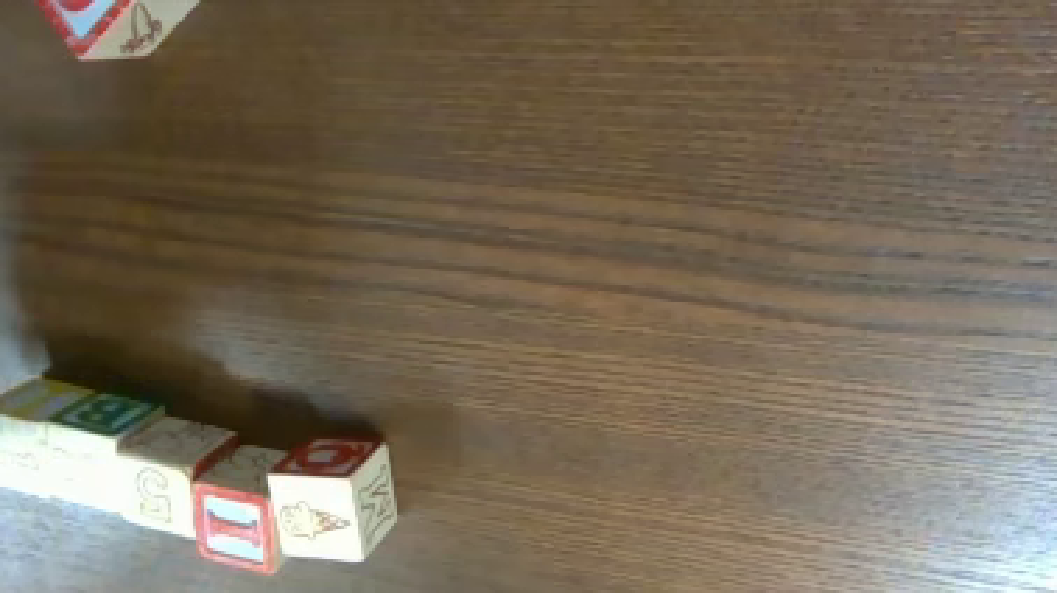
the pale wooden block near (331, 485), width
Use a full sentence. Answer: From the image, the width of the pale wooden block near (331, 485) is estimated at 4.1 cm.
